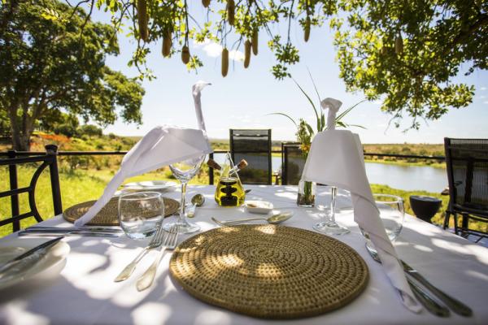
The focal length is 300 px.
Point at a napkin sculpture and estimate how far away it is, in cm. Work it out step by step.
Location: (352, 178)
Edge pixels: (321, 103), (414, 311)
Apparent size = sqrt((414 - 321)^2 + (311 - 103)^2) = 228 px
Physical size: about 40.7 cm
Distance from the camera = focal length * physical size / apparent size = 300 * 40.7 / 228 = 53.6 cm
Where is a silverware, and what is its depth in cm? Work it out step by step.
Location: (65, 234)
Edge pixels: (17, 233), (120, 234)
Apparent size = sqrt((120 - 17)^2 + (234 - 233)^2) = 103 px
Physical size: about 22.0 cm
Distance from the camera = focal length * physical size / apparent size = 300 * 22.0 / 103 = 64.1 cm
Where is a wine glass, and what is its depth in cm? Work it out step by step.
Location: (184, 178)
Edge pixels: (180, 232), (188, 159)
Apparent size = sqrt((188 - 180)^2 + (232 - 159)^2) = 73 px
Physical size: about 17.8 cm
Distance from the camera = focal length * physical size / apparent size = 300 * 17.8 / 73 = 73.2 cm
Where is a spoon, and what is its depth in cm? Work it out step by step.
Location: (268, 219)
Edge pixels: (214, 222), (292, 215)
Apparent size = sqrt((292 - 214)^2 + (222 - 215)^2) = 78 px
Physical size: about 19.8 cm
Distance from the camera = focal length * physical size / apparent size = 300 * 19.8 / 78 = 76.2 cm
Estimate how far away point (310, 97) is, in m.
0.84
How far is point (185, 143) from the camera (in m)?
0.65
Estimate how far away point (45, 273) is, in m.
0.45
